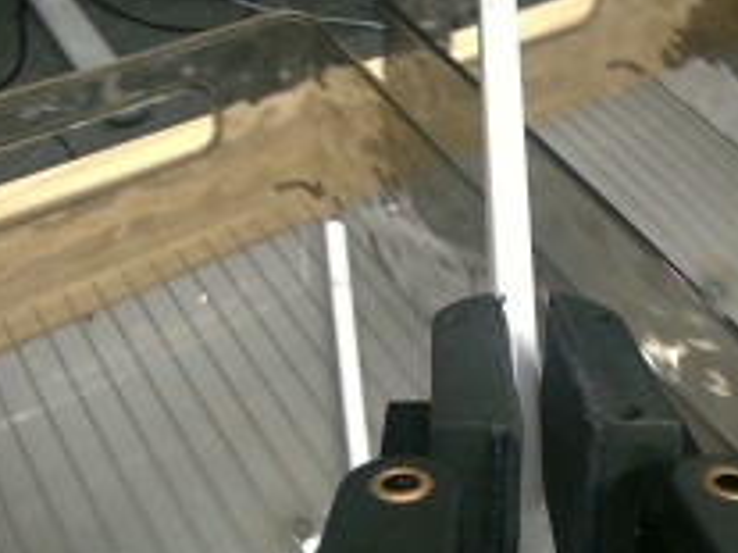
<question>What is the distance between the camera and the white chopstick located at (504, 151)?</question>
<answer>125 mm</answer>
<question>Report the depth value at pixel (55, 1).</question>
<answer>1458 mm</answer>
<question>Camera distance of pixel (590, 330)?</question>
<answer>93 mm</answer>
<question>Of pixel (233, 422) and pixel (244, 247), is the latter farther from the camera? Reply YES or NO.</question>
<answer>YES</answer>
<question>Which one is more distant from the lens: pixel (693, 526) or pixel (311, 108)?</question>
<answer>pixel (311, 108)</answer>
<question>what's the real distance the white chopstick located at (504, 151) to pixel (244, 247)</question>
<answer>178 mm</answer>
